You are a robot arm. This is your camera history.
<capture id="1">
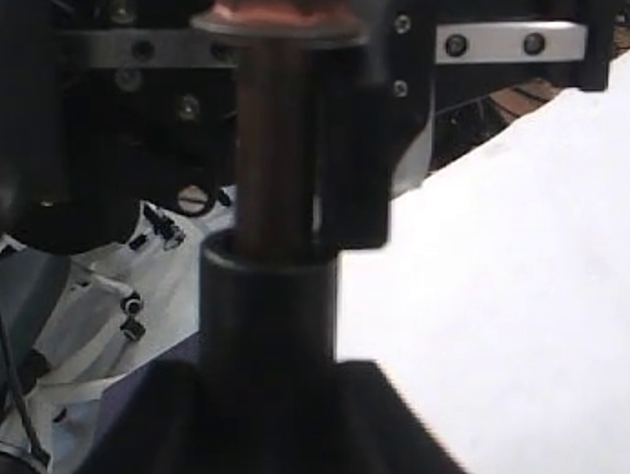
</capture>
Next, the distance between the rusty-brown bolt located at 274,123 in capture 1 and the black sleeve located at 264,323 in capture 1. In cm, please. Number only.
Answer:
2
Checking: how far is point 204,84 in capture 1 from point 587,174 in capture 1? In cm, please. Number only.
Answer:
48
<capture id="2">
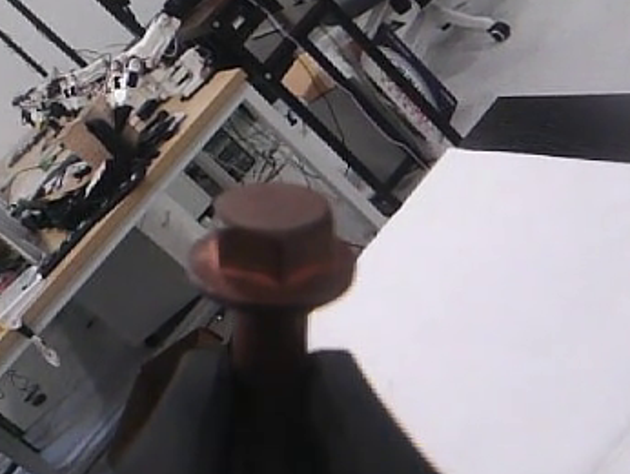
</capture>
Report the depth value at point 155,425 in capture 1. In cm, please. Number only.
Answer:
10
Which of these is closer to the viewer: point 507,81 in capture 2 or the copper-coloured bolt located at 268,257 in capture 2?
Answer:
copper-coloured bolt located at 268,257 in capture 2
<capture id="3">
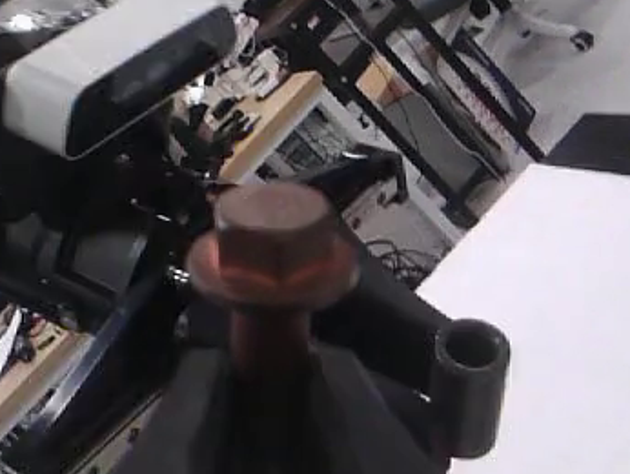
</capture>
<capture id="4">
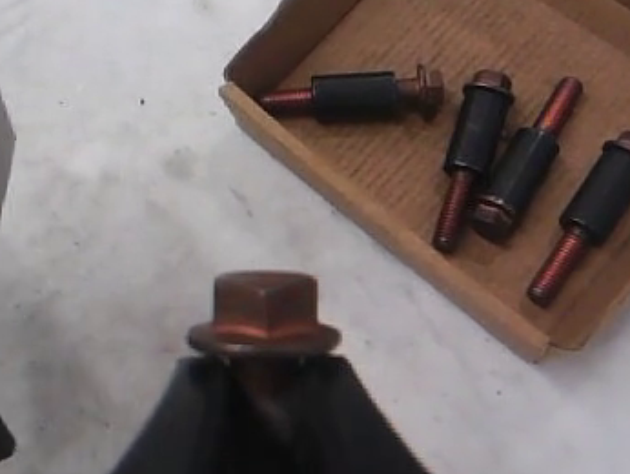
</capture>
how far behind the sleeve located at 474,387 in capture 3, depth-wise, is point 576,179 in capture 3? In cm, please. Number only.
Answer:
59
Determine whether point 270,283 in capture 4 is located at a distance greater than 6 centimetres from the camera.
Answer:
Yes.
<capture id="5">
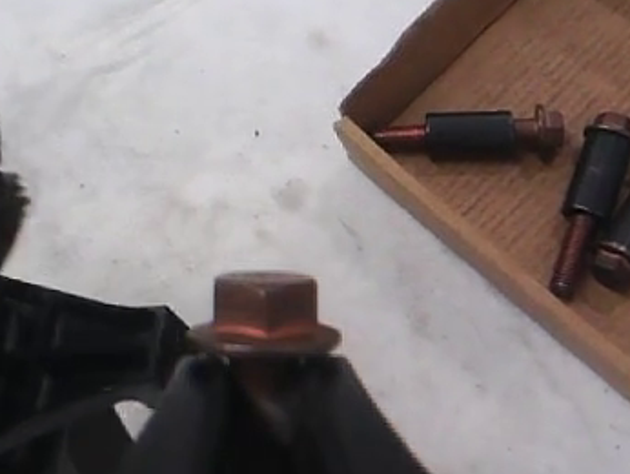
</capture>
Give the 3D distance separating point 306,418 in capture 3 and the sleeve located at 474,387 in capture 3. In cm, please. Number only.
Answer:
13
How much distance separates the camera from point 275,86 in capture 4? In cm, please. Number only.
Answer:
37
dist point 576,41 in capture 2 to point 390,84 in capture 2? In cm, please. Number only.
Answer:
54
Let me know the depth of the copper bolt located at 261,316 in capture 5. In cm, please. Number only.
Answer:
11
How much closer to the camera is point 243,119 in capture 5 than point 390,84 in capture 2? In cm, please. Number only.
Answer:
226
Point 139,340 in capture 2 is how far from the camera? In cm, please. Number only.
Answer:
343
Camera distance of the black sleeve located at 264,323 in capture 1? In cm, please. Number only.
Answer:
10
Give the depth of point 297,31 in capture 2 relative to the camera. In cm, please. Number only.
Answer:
224
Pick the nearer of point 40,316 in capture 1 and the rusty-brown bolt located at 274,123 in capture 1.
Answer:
rusty-brown bolt located at 274,123 in capture 1
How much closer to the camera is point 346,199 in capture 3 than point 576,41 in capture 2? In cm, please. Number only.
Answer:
230
